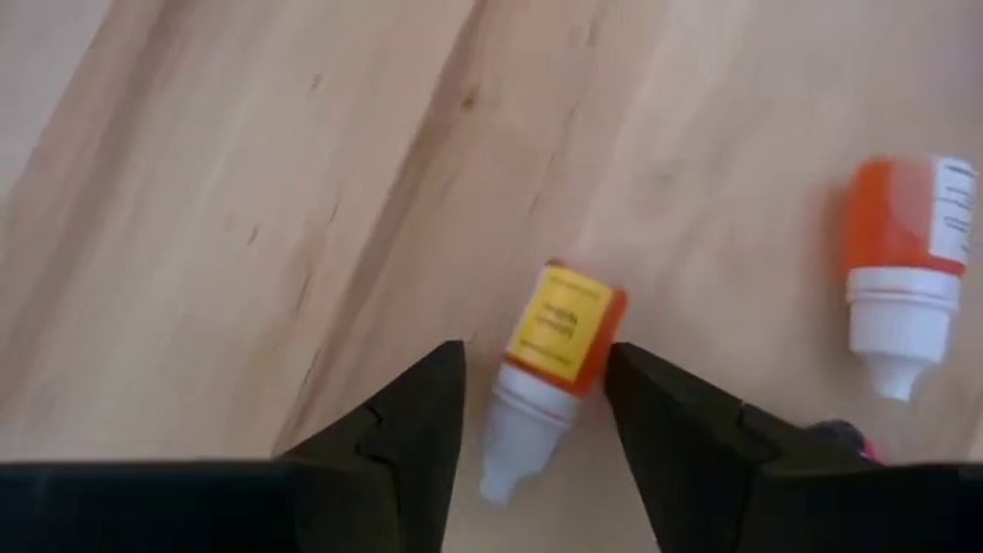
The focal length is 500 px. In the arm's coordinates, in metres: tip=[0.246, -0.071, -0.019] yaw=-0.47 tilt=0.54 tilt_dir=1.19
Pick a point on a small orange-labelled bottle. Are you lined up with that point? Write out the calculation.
Small orange-labelled bottle: at (913, 192)
Going straight down, the gripper lands at: (541, 368)
Gap right in the picture ≈ 0.073 m
Gap up in the picture ≈ 0.033 m
Picture right, in the arm's axes = (cos(yaw), sin(yaw)) = (cos(-0.47), sin(-0.47)) = (0.892, -0.453)
Picture up, in the arm's axes = (-sin(yaw), cos(yaw)) = (0.453, 0.892)
Move = gap right × picture right + gap up × picture up = 0.073 × (0.892, -0.453) + 0.033 × (0.453, 0.892) = (0.080, -0.004) m
New position = tip + move = (0.246, -0.071) + (0.080, -0.004) = (0.326, -0.075) m
Distance to move = √(0.080² + (-0.004)²) = 0.080 m
Lined up (within 0.02 m)? 0.080 ≥ 0.02, so no
